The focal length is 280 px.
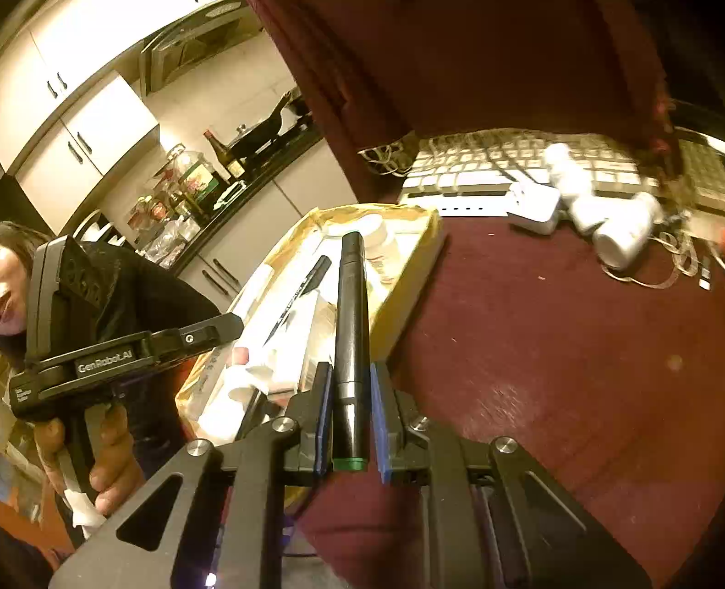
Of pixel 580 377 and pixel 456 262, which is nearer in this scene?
pixel 580 377

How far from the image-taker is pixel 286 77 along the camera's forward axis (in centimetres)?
116.8

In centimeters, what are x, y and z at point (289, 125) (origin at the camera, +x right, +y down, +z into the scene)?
(-34.1, -80.5, 113.9)

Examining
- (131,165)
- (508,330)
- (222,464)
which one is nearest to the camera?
(222,464)

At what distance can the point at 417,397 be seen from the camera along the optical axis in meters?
0.181

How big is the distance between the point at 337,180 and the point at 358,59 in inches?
35.37

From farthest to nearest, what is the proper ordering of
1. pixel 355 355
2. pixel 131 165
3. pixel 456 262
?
pixel 131 165 → pixel 456 262 → pixel 355 355

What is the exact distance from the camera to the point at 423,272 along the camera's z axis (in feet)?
0.746

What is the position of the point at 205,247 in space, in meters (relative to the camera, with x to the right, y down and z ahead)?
(-0.537, -0.163, 0.854)

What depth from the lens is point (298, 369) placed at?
159 millimetres

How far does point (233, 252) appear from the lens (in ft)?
3.017

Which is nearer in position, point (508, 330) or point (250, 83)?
point (508, 330)

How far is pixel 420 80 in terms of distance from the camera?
258mm

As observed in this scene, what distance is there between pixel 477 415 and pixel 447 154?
30.1 centimetres

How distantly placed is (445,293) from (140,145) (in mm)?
1219

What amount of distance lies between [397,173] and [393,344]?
0.263 m

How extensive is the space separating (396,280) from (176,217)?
1.072m

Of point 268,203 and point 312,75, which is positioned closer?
point 312,75

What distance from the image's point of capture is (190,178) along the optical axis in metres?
0.889

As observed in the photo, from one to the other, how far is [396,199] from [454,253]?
0.495 ft

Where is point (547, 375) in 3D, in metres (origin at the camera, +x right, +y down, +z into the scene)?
(0.115, 0.050, 0.142)

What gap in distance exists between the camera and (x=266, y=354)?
164 millimetres

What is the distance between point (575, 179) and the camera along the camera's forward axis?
167mm
